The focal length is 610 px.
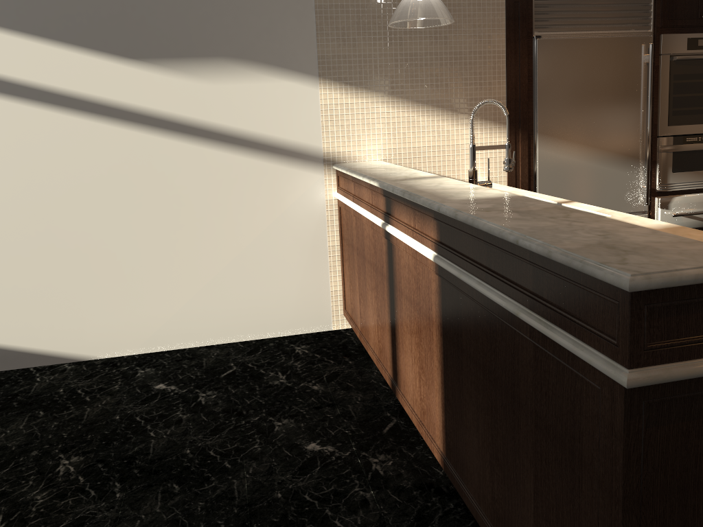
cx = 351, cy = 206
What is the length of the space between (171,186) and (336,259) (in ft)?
3.67

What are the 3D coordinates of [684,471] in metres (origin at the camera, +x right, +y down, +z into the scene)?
(0.66, 0.53, 1.21)

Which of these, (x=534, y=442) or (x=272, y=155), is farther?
(x=272, y=155)

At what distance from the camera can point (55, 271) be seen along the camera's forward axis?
3566 millimetres

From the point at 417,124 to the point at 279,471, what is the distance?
2290mm

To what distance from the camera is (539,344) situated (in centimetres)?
145

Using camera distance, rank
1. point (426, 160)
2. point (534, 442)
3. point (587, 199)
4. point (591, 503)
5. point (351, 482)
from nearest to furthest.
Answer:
point (591, 503) < point (534, 442) < point (351, 482) < point (426, 160) < point (587, 199)

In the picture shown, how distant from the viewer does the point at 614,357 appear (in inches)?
45.7

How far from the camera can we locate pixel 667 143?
4297 mm

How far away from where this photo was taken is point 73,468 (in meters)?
2.52

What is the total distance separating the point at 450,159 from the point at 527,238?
2.59 meters

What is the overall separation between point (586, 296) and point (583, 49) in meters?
3.28

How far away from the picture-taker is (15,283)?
353cm

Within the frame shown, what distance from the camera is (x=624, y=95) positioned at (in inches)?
165

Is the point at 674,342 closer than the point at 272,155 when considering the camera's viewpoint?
Yes

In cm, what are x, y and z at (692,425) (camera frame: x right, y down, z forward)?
(67, 43, 120)

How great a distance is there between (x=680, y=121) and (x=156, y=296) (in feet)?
12.4

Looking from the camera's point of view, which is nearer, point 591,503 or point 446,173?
point 591,503

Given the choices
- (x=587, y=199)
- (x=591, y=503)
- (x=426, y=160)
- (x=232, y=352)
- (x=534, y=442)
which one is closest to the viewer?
(x=591, y=503)

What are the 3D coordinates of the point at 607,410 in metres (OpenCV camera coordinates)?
(0.51, 0.40, 1.20)

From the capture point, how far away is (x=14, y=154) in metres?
3.43

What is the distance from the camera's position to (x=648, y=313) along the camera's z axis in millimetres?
1127

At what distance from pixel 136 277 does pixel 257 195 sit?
87 cm
